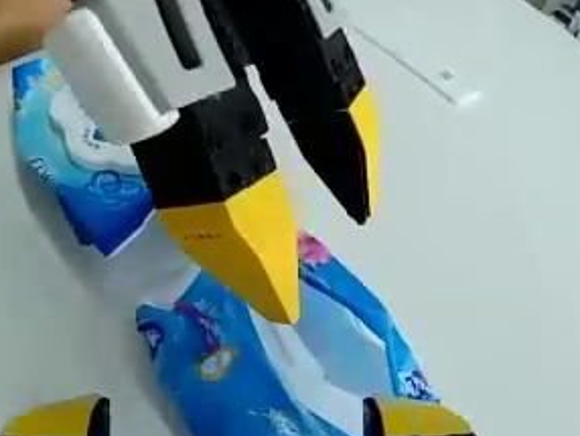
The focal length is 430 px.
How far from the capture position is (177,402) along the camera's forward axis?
0.17m

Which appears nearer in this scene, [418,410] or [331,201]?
[418,410]

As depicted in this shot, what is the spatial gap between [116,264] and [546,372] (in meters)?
0.29

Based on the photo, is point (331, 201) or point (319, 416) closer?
point (319, 416)

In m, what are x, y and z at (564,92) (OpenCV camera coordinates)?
(0.405, -0.177, 0.509)

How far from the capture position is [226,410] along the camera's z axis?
15.7 centimetres

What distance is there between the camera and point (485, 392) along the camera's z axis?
0.742 feet

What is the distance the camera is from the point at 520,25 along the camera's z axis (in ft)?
2.09

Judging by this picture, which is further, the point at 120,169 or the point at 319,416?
the point at 120,169

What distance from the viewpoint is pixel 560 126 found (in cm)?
43.9

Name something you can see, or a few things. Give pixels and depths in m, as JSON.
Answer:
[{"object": "white table", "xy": [558, 181], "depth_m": 0.368}]

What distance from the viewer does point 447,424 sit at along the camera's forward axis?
0.09m

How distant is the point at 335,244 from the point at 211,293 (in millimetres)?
109

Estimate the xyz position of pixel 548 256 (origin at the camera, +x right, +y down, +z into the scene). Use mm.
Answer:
(214, 31, 305)

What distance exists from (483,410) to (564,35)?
826 mm

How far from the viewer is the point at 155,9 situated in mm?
73

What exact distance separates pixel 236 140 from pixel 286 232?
0.090 ft

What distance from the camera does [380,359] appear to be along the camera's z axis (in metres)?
0.16
